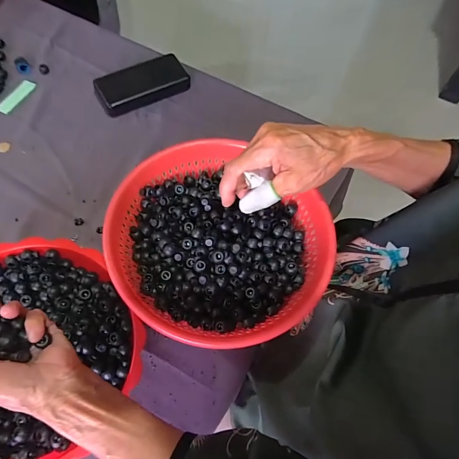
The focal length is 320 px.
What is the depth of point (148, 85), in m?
0.541
